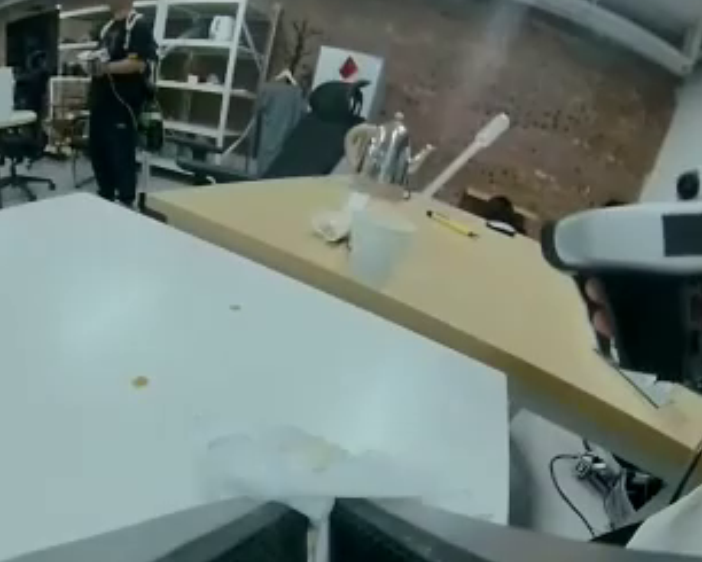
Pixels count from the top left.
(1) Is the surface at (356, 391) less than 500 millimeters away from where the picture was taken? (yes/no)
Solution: Yes.
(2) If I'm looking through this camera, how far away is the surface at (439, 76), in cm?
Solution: 306.5 centimeters.
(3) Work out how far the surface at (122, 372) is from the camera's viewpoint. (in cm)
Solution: 17.9 centimeters.
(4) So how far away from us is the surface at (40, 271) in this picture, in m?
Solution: 0.238 meters.
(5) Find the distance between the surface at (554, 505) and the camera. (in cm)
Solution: 112.9 centimeters.
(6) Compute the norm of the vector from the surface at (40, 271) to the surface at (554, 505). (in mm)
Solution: 1678 millimeters.
